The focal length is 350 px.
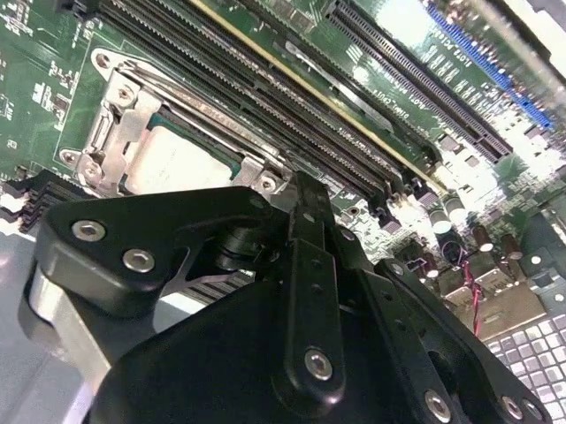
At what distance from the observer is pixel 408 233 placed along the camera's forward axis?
18.1 centimetres

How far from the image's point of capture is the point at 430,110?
13.9cm

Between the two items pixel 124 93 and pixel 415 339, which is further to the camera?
pixel 124 93

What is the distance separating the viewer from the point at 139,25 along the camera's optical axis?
12.5cm

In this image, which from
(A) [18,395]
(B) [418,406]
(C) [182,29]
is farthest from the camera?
(A) [18,395]

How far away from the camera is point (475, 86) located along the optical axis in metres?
0.131

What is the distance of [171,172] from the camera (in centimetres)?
16.0

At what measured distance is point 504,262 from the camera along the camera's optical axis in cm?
17.4

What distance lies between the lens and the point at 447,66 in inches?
5.02

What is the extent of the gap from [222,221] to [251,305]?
0.093 feet

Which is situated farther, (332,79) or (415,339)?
(332,79)

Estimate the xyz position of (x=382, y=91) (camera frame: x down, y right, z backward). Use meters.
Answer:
(-0.046, 0.039, -0.136)

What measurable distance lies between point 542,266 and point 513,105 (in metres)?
0.080

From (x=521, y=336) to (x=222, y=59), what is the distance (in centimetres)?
17.9

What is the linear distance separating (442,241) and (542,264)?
0.145ft

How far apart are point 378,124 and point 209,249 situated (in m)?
0.085

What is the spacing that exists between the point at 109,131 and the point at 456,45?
0.467 feet

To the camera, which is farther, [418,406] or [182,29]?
[182,29]

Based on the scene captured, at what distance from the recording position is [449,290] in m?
0.186

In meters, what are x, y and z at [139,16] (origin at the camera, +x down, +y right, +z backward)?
(-0.069, -0.051, -0.123)

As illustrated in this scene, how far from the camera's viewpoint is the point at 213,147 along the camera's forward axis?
153 millimetres

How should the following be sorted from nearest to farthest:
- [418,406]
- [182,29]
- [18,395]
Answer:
[418,406]
[182,29]
[18,395]

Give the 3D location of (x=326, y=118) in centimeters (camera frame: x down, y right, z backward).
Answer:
(-3.8, 1.9, -14.4)
